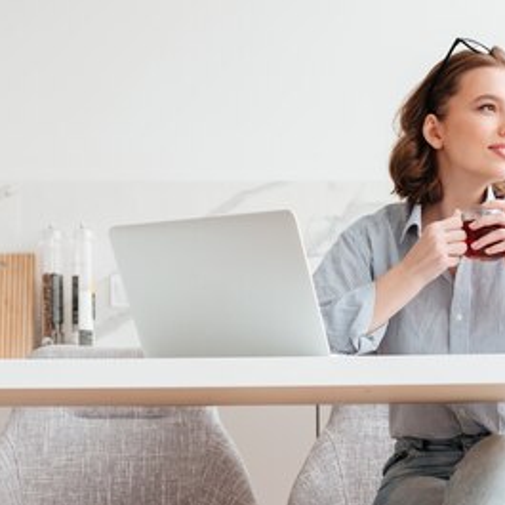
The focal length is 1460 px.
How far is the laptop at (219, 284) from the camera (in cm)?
171.7
